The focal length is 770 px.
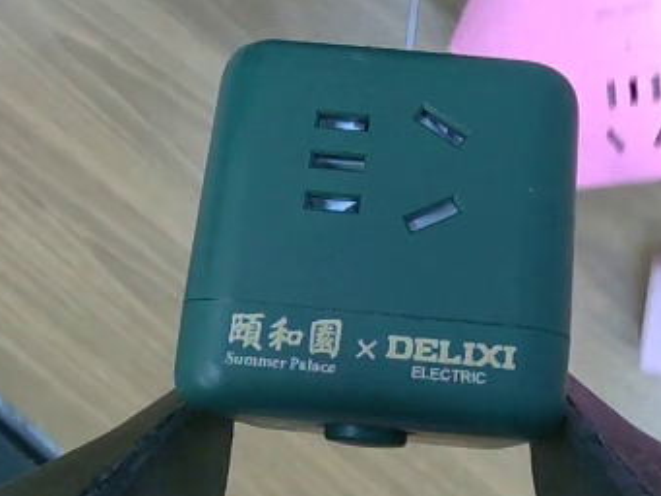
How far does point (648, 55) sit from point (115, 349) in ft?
0.867

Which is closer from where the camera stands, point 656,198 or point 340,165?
point 340,165

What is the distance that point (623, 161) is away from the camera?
22.7 centimetres

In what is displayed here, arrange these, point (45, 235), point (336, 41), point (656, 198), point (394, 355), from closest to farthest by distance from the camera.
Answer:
1. point (394, 355)
2. point (656, 198)
3. point (336, 41)
4. point (45, 235)

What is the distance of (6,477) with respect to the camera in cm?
41.2

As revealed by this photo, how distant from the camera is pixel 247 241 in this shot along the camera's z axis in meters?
0.113

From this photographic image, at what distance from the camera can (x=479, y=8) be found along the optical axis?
0.225 m

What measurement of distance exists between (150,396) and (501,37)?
0.765 feet

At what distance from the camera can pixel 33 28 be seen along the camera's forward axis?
0.337 m

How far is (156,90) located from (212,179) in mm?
216

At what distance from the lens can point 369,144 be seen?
0.115m

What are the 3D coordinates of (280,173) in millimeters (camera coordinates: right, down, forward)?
(-7, -11, 115)

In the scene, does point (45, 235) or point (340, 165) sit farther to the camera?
point (45, 235)

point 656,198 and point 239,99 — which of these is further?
point 656,198

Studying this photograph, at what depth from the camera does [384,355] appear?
0.349ft

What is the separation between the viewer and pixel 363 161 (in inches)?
4.51

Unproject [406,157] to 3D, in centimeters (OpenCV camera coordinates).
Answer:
(1.1, -1.3, 11.4)

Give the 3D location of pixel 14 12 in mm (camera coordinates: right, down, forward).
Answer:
(-132, -98, 339)

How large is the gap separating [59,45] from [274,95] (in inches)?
9.73

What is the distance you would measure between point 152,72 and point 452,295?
24.3 cm

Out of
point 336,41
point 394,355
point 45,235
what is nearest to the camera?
point 394,355

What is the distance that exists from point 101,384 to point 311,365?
0.955 feet

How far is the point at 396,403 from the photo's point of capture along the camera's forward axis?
0.105 m
